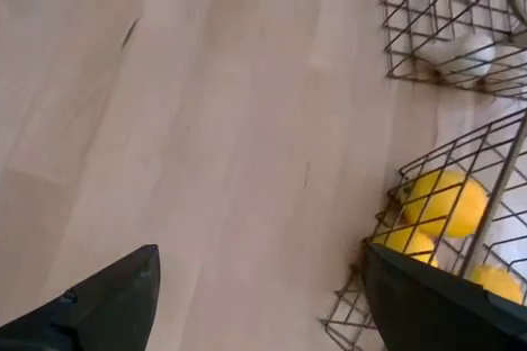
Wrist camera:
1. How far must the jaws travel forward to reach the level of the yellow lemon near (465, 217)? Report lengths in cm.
16.2
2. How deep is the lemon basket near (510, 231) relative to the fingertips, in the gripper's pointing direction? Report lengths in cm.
22.9
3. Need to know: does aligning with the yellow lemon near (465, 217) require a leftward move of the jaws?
no
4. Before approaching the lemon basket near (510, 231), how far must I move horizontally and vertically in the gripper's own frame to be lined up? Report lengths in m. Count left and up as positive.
(-0.275, -0.097)
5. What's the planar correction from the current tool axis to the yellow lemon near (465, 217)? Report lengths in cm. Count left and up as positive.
(-17.8, -5.4)
